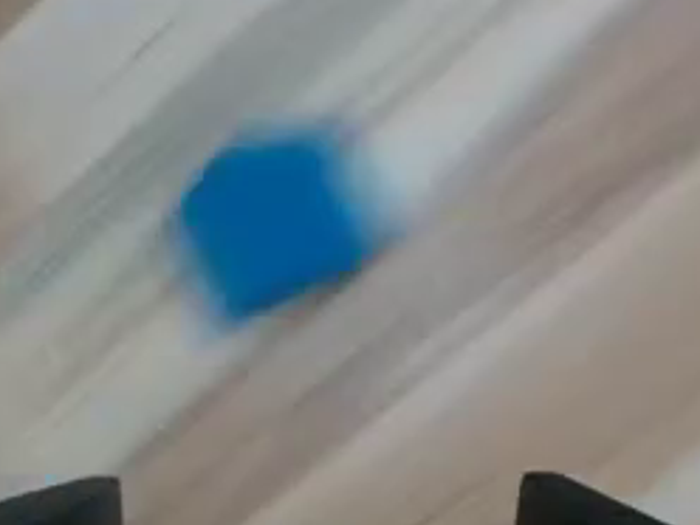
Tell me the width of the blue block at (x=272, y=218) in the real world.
around 1.5 in

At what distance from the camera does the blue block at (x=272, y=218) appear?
around 7.9 in

